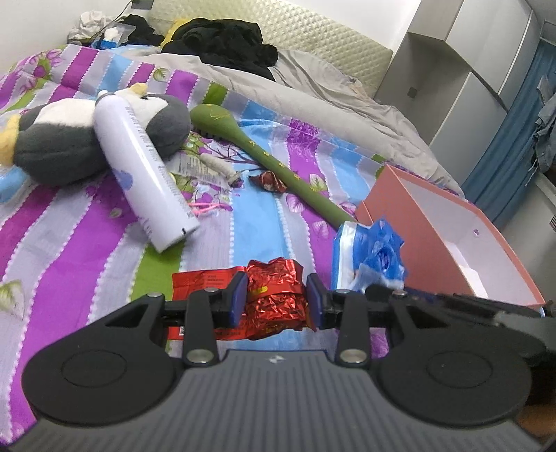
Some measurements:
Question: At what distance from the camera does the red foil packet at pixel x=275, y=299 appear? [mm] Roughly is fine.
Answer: 135 mm

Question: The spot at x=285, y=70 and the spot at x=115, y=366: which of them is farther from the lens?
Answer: The spot at x=285, y=70

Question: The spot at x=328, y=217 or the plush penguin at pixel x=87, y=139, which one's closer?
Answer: The plush penguin at pixel x=87, y=139

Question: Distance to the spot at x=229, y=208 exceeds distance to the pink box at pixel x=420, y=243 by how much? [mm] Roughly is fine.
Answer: 60 mm

